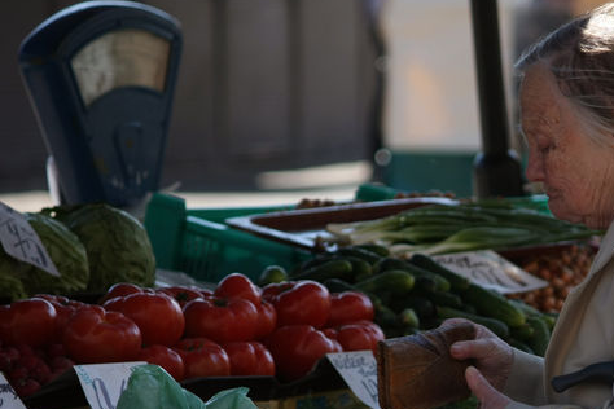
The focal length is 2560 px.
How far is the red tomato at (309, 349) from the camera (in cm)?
707.4
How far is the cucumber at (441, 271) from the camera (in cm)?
875.8
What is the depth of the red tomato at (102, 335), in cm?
643.7
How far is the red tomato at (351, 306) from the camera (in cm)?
755.9
